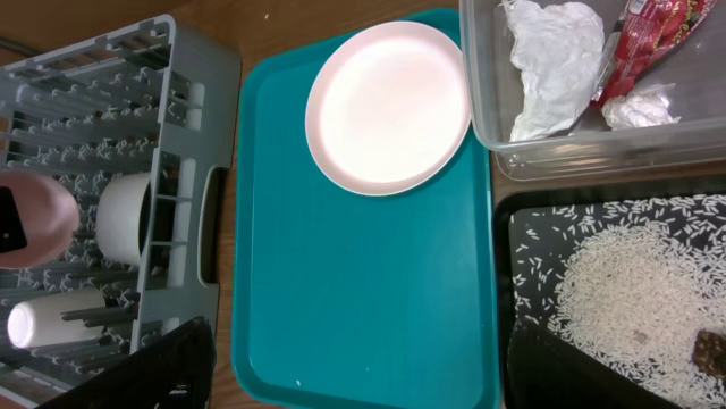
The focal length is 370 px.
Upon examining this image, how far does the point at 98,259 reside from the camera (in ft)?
1.85

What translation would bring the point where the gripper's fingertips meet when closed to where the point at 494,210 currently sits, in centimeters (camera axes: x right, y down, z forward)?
(12.2, -2.8, 24.0)

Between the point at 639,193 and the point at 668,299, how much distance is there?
3.25 inches

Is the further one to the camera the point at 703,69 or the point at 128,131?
the point at 128,131

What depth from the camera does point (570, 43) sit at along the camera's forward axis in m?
0.30

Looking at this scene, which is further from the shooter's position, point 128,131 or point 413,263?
point 128,131

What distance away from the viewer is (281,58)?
1.519 feet

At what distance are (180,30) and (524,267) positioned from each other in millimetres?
453

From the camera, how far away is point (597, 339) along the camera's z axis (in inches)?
11.54

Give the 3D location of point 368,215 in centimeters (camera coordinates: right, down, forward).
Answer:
(0.9, 1.3, 39.6)

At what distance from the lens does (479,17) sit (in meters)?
0.29

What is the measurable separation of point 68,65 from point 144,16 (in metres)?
0.15

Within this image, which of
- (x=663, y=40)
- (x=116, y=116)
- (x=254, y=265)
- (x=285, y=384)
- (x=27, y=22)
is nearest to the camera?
(x=663, y=40)

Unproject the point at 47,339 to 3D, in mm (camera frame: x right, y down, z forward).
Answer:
(-399, 173, 465)

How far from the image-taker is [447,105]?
0.37 m

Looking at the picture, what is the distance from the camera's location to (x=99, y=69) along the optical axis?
1.843 ft

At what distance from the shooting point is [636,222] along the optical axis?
292 millimetres

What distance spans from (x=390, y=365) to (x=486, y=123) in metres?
0.25

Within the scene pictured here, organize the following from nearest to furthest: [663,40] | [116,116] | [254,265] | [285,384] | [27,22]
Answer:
[663,40] → [285,384] → [254,265] → [116,116] → [27,22]

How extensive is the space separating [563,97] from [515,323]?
193 mm

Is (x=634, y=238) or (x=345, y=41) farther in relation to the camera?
(x=345, y=41)

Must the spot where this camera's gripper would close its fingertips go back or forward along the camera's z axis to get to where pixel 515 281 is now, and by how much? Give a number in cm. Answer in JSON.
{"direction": "forward", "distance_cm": 23.1}

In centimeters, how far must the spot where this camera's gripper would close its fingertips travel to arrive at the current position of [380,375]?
30.8

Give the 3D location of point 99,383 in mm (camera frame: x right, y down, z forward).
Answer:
(-43, 30, 61)

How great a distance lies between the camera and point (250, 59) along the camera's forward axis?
19.99 inches

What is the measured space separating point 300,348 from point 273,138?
0.26m

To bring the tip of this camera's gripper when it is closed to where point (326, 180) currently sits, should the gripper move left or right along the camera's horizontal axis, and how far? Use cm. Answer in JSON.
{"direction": "left", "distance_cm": 3.9}
